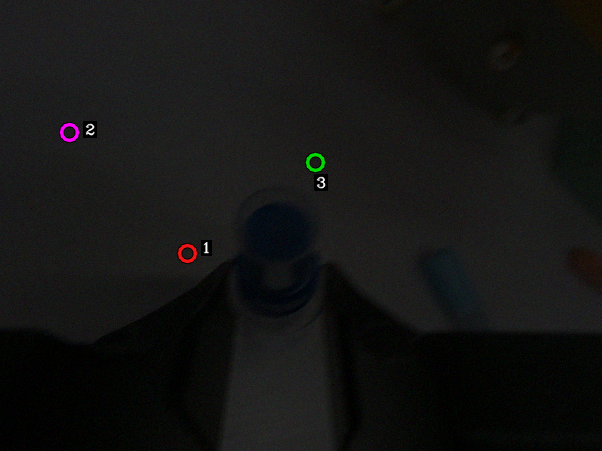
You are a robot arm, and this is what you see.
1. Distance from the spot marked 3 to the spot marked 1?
100 mm
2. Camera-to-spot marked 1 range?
190 mm
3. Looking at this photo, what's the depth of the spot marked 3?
237 mm
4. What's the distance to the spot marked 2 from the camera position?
176 mm
